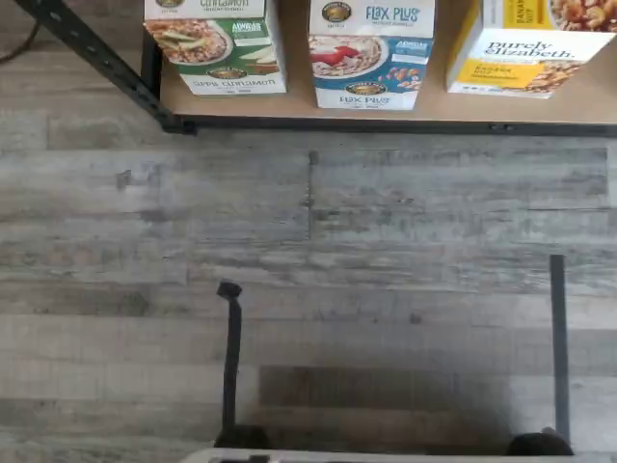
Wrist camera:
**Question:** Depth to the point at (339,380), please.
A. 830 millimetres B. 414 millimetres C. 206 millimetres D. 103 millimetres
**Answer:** A. 830 millimetres

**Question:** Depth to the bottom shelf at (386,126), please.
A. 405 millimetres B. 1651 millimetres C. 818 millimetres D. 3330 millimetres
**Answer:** C. 818 millimetres

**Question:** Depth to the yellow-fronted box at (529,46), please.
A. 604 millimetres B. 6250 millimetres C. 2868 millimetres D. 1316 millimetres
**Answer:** A. 604 millimetres

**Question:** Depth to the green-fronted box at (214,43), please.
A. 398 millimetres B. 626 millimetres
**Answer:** B. 626 millimetres

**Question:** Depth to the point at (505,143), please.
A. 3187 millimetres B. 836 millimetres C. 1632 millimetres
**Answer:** B. 836 millimetres

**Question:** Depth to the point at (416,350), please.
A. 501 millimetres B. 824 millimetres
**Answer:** B. 824 millimetres

